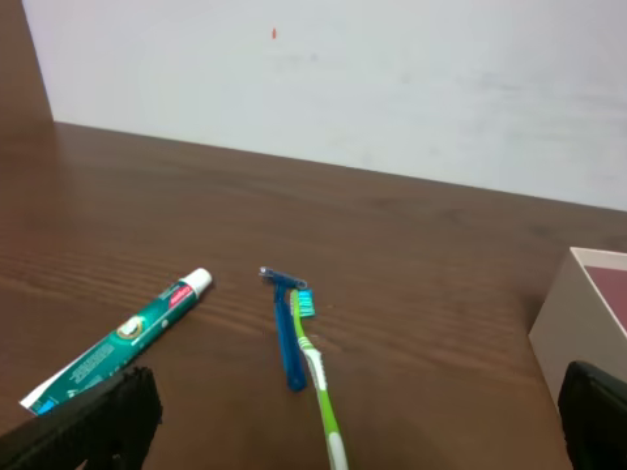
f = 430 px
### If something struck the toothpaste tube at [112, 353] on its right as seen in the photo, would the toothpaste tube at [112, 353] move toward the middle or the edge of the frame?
the edge

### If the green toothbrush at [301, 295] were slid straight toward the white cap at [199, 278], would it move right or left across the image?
left

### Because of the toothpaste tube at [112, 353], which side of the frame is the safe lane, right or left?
right

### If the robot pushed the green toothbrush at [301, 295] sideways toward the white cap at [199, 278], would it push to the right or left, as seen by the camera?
left

